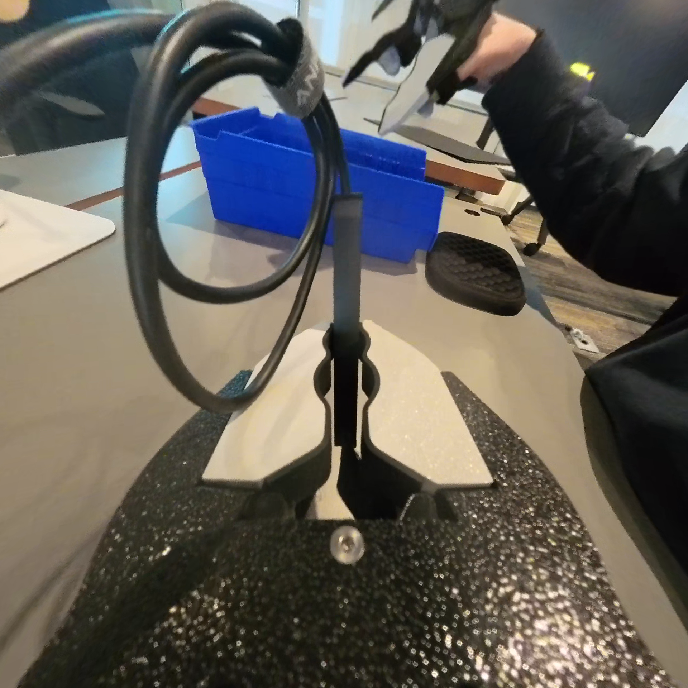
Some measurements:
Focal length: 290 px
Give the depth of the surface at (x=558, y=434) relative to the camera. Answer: It's 23 cm away.
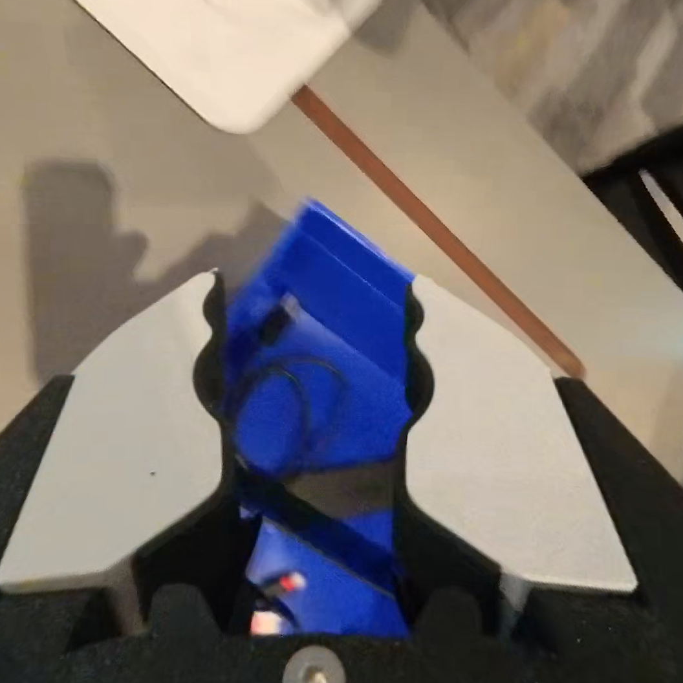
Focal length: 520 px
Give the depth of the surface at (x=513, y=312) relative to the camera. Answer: It's 45 cm away.
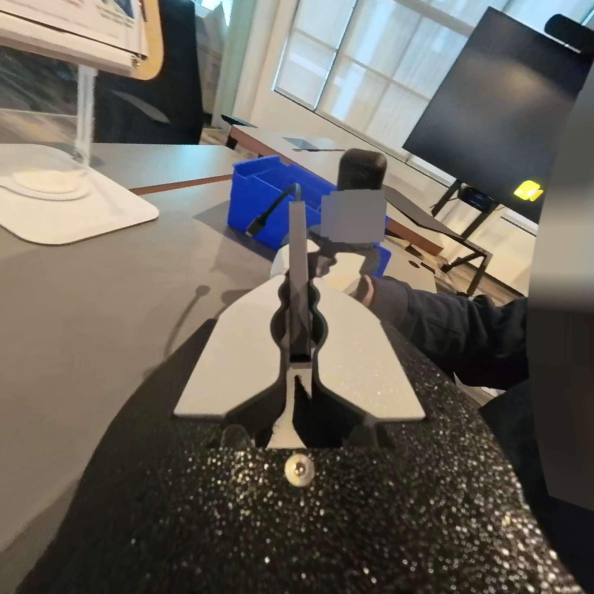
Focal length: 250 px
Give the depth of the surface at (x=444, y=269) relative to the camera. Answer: It's 316 cm away.
